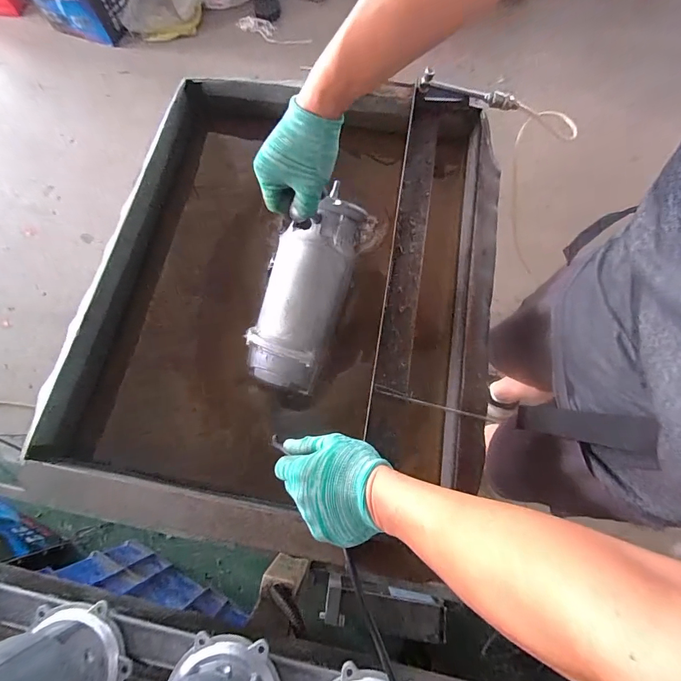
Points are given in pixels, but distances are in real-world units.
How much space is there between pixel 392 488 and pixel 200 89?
0.786 metres

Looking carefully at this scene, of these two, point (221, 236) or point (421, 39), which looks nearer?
point (421, 39)

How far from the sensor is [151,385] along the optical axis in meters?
0.547

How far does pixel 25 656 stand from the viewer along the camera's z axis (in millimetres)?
312

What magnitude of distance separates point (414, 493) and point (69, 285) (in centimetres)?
172.5

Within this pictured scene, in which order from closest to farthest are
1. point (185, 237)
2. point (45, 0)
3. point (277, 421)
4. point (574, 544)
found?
point (574, 544)
point (277, 421)
point (185, 237)
point (45, 0)

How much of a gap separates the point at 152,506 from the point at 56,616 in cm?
14.4

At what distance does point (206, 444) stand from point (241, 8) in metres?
2.417

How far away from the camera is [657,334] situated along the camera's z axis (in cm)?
29.1

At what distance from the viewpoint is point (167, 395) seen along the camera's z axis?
1.803 ft

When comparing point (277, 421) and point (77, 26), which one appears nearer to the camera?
point (277, 421)

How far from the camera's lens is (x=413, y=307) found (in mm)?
526

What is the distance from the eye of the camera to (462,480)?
18.19 inches

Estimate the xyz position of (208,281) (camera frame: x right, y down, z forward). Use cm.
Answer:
(-23.6, -10.5, 64.2)

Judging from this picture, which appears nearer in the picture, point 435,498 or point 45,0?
point 435,498

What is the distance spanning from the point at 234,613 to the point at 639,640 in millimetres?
1169

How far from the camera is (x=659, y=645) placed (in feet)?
0.479

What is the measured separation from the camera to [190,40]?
192.3 cm

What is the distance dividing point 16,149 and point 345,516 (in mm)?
2450

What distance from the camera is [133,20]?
6.225 ft

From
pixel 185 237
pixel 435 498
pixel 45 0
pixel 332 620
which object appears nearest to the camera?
pixel 435 498

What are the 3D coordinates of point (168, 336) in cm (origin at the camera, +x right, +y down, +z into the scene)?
(-28.2, -0.6, 58.7)

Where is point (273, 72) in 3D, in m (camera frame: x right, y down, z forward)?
(-0.344, -1.364, 1.851)
